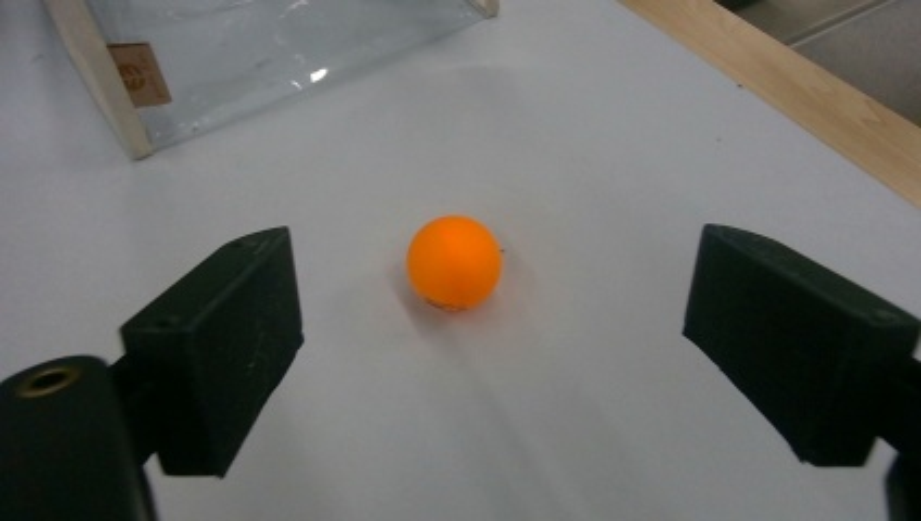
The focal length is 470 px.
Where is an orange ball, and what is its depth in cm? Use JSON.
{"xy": [455, 252], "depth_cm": 18.6}
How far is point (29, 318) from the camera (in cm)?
20.4
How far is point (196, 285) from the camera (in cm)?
7.5
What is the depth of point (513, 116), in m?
0.28
